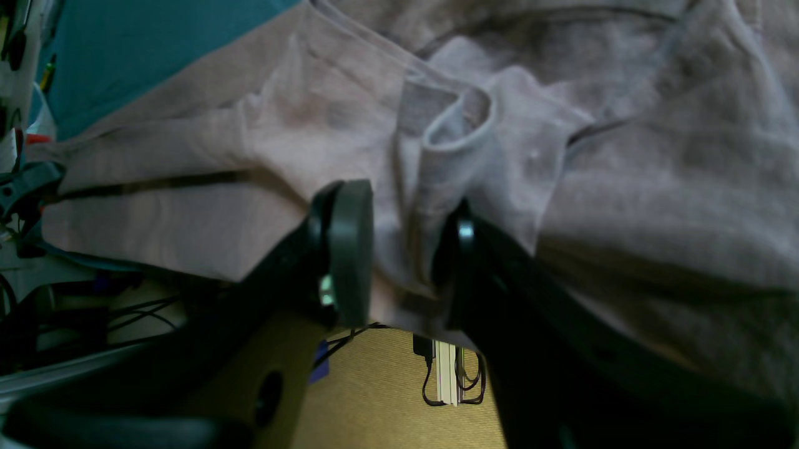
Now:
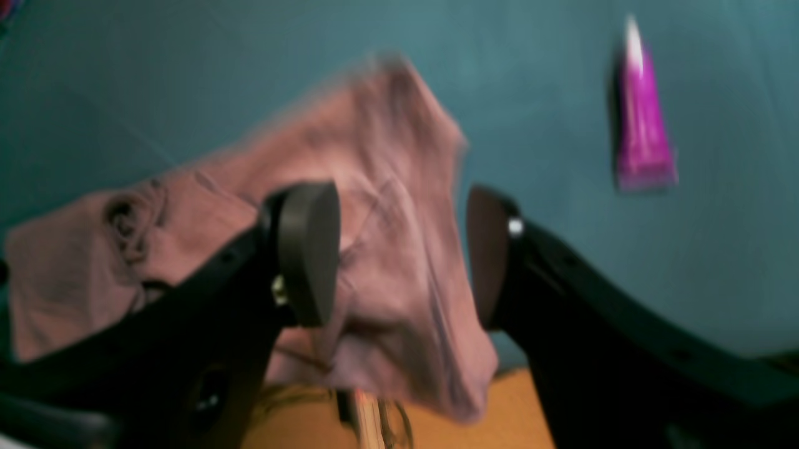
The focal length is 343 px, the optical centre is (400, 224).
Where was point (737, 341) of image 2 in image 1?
out of view
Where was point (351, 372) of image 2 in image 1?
hidden
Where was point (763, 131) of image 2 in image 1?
out of view
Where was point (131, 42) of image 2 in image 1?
out of view
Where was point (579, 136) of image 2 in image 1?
out of view
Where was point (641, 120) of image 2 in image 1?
out of view
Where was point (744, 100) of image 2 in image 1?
out of view
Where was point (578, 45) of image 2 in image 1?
out of view
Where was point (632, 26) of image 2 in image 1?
out of view
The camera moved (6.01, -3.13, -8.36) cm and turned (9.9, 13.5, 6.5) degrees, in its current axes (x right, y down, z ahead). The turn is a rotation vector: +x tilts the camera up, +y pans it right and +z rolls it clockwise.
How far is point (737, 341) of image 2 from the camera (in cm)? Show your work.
Match in image 1: out of view, so can't triangulate
Depth by eye: about 17.1 cm
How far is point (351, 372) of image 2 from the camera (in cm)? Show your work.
Match in image 1: hidden, so can't triangulate
Depth by eye: about 21.0 cm
